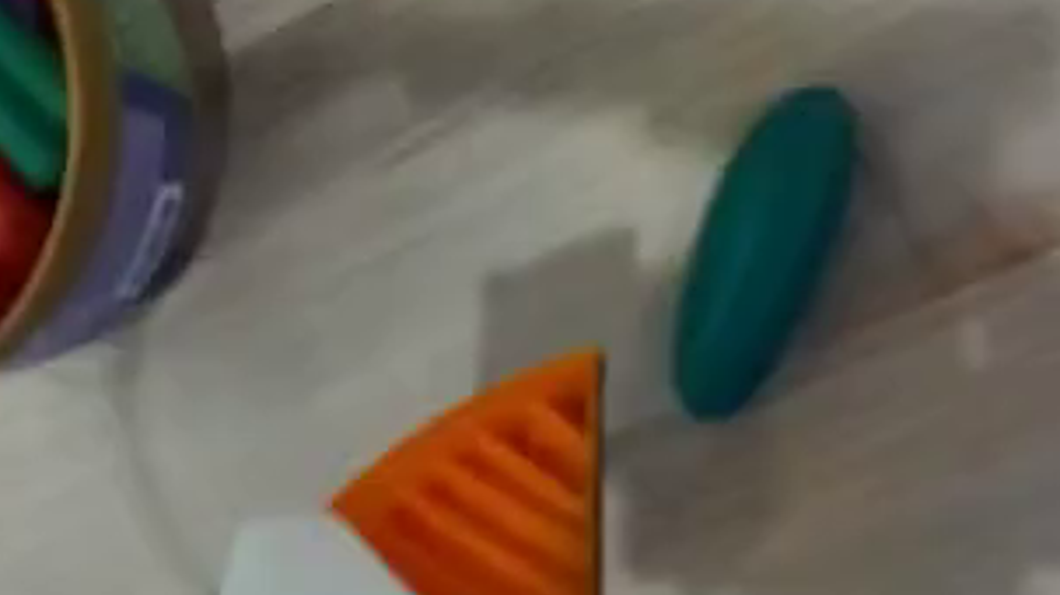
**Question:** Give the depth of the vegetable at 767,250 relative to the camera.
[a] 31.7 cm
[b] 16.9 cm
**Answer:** [a]

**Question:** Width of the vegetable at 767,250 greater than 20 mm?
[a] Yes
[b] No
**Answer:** [a]

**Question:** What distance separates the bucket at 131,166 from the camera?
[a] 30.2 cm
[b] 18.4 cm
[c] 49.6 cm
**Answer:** [a]

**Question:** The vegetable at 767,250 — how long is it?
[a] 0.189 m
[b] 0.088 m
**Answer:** [b]

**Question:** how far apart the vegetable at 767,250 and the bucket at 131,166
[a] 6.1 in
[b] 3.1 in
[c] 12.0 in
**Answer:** [a]

